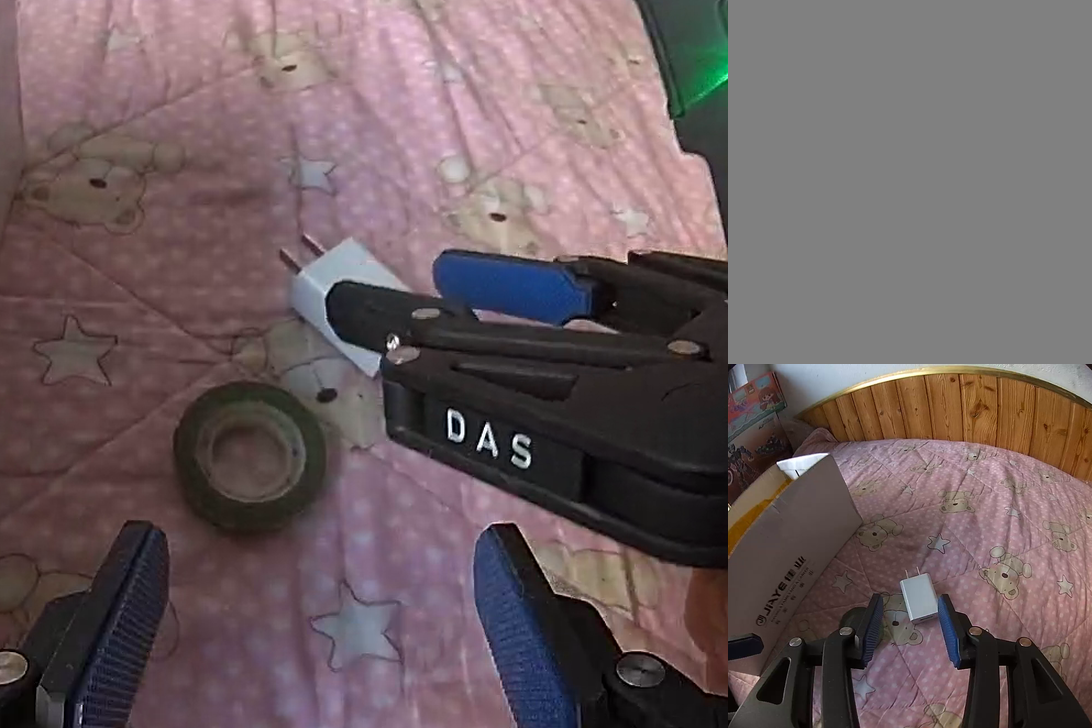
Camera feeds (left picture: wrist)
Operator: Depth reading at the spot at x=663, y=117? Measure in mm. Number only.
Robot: 410
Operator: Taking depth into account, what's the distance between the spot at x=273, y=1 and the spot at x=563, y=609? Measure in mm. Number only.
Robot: 362
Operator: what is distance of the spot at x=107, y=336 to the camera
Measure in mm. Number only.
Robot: 217
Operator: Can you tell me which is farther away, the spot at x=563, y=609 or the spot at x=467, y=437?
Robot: spot at x=467, y=437
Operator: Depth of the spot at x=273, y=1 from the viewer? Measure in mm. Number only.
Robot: 348
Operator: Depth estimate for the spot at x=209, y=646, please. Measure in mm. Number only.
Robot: 178
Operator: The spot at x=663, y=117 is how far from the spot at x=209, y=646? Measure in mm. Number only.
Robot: 420
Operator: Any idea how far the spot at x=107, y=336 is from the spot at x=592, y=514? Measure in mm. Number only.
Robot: 171
